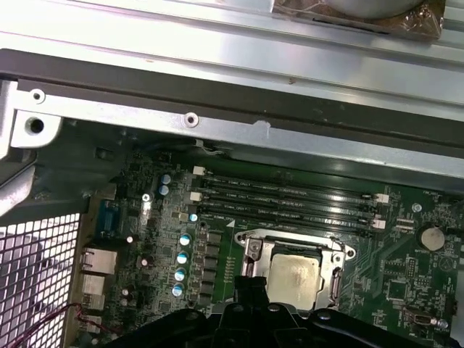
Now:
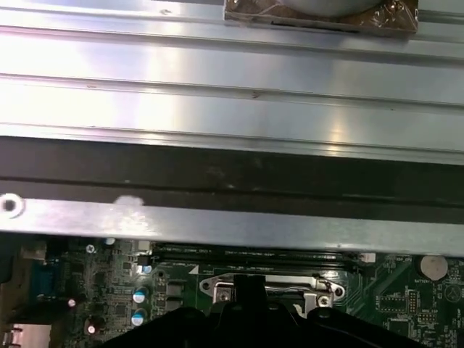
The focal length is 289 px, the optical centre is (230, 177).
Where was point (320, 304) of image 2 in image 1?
[334, 261]
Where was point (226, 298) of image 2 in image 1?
[257, 248]
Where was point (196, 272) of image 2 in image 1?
[232, 225]
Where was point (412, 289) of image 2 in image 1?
[412, 257]
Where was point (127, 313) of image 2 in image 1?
[172, 254]
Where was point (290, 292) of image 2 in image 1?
[310, 249]
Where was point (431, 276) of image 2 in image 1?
[430, 247]
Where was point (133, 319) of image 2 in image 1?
[179, 258]
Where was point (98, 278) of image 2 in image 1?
[149, 223]
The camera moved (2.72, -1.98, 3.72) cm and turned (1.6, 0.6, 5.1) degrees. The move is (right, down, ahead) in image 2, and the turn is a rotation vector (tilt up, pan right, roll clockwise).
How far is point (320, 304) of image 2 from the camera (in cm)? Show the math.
Same point in image 1: (334, 261)
Lens distortion: small
Corrected for the turn = (334, 261) rotated by (-1.6, -0.6, -5.1) degrees = (339, 260)
Shift in y = 260 - 304 = -44 px
Pixels from centre = 260 - 177 = 83 px
Depth = (focal length × move down - pixels from centre × move ahead) / shift = (289 × (-1.98) - 83 × 3.72) / (-44) = (-572.22 - 308.76) / (-44) = -880.98 / (-44) = 20.0 cm
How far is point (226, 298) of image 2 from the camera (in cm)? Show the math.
Same point in image 1: (257, 248)
Lens distortion: small
Corrected for the turn = (257, 248) rotated by (-1.6, -0.6, -5.1) degrees = (261, 254)
Shift in y = 254 - 298 = -44 px
Pixels from centre = 254 - 177 = 77 px
Depth = (focal length × move down - pixels from centre × move ahead) / shift = (289 × (-1.98) - 77 × 3.72) / (-44) = (-572.22 - 286.44) / (-44) = -858.66 / (-44) = 19.5 cm
